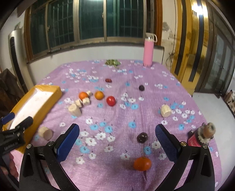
[request] what depth is the tomato @ (111, 101) at
(in cm) A rough figure will do.
[reply] 28 centimetres.
[request] what depth is the glossy tangerine @ (142, 164) at
(in cm) A rough figure will do.
[reply] 13 centimetres.
[request] what depth is the surface at (73, 122) at
(in cm) A rough figure will do.
[reply] 23 centimetres.
[request] what depth is the surface at (175, 103) at
(in cm) A rough figure will do.
[reply] 29 centimetres.
[request] what depth is the surface at (77, 93) at
(in cm) A rough figure will do.
[reply] 34 centimetres.
